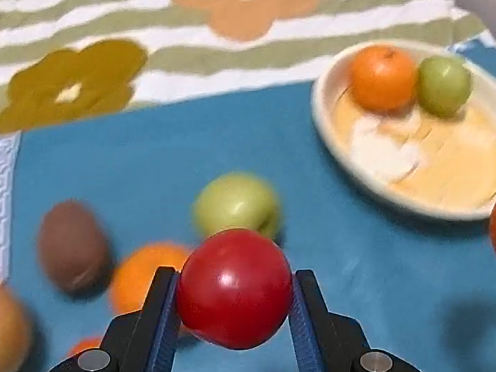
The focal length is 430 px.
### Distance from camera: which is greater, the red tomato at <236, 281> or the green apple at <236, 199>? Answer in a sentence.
Out of the red tomato at <236, 281> and the green apple at <236, 199>, the one further from the camera is the green apple.

